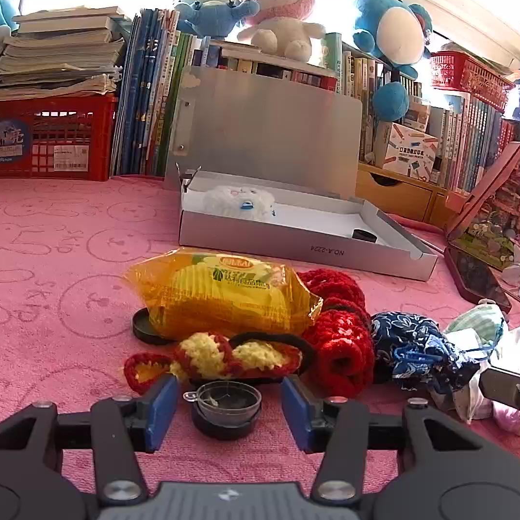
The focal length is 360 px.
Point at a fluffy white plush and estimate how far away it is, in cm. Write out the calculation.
Pixel: (240, 202)
Edges: (203, 197), (275, 206)
Size in pixels = sqrt((275 - 203)**2 + (206 - 197)**2) = 73 px
Actual size ~ 8.9 cm
Depth = focal length * actual size / size in pixels = 360 * 8.9 / 73 = 43.9 cm
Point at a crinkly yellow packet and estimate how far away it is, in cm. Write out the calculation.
Pixel: (191, 292)
Edges: (139, 295), (306, 288)
Size in pixels = sqrt((306 - 139)**2 + (295 - 288)**2) = 167 px
Actual size ~ 9.2 cm
Depth = focal length * actual size / size in pixels = 360 * 9.2 / 167 = 19.8 cm
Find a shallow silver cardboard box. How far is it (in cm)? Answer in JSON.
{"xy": [326, 237], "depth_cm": 35.3}
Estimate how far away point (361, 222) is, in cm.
55.3
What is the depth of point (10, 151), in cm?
48.9
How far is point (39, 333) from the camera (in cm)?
20.3
